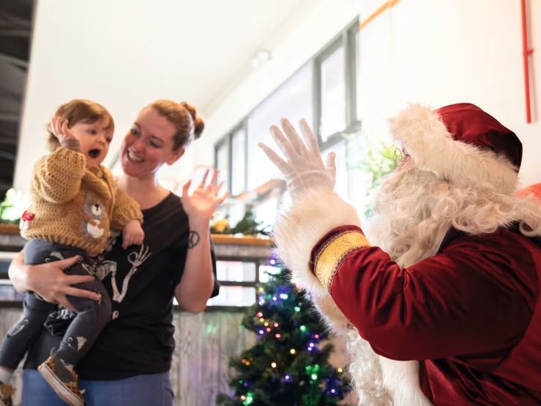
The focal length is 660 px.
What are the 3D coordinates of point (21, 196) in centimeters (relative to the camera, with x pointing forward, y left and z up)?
(350, 134, 3)

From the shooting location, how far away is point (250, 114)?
817cm

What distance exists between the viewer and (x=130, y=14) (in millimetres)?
6274

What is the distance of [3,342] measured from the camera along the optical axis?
1987 mm

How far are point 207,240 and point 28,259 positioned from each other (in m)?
0.53

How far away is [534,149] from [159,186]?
193cm

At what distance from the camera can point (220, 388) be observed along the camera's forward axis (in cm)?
339

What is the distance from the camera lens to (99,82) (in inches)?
320

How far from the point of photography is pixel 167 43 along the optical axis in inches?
275

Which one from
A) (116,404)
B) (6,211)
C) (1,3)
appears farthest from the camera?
(1,3)

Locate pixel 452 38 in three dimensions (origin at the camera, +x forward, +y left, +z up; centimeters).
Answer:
(395, -108, 98)

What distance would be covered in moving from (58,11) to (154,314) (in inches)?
198

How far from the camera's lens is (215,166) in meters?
9.85

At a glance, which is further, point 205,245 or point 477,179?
point 205,245

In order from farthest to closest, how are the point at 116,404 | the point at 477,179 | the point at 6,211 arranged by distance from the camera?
the point at 6,211, the point at 116,404, the point at 477,179

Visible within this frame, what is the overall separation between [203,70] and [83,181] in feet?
20.1

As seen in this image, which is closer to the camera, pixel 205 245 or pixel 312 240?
pixel 312 240

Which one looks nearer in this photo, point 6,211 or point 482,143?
point 482,143

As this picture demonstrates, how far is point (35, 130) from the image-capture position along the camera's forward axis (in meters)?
9.86

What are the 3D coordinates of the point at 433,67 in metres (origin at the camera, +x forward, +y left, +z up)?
(4.14, -1.02, 0.85)

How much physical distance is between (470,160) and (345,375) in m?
0.71

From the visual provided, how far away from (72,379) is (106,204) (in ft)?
1.75

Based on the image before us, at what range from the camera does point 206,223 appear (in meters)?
2.02
